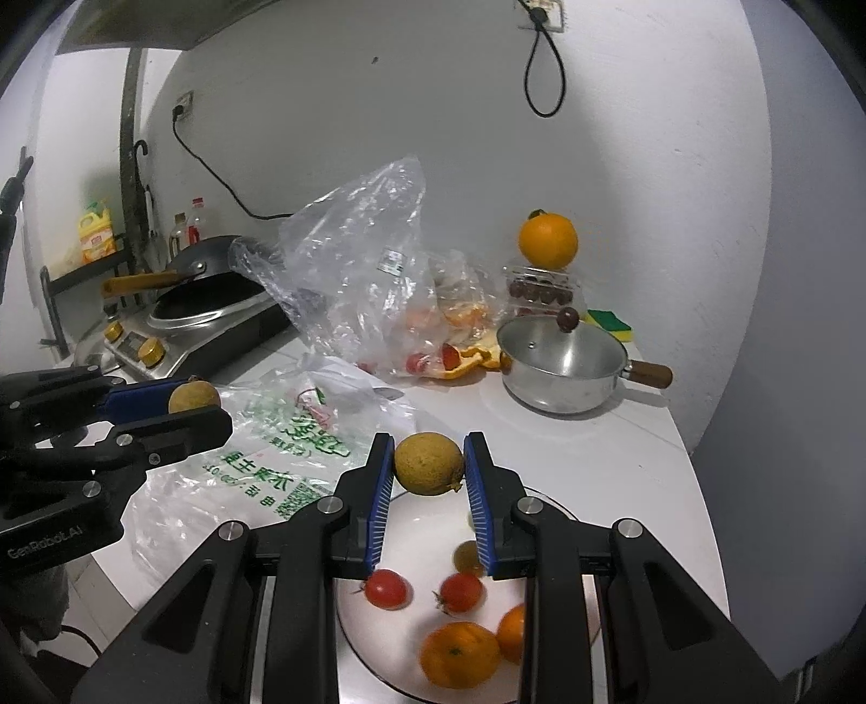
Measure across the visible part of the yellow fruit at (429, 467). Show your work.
Physical span ≈ 2.2 cm
Opposite edges: (429, 431), (429, 496)
Apparent span = 496 - 431 = 65 px
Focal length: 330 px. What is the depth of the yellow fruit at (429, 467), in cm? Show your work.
Distance from the camera = focal length · physical span / apparent span = 330 · 2.2 / 65 = 11.2 cm
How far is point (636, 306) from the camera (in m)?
0.560
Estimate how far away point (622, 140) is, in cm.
43.1
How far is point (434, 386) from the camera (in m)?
0.414
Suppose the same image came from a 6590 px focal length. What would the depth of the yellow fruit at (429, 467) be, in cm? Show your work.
Distance from the camera = focal length · physical span / apparent span = 6590 · 2.2 / 65 = 223.0 cm
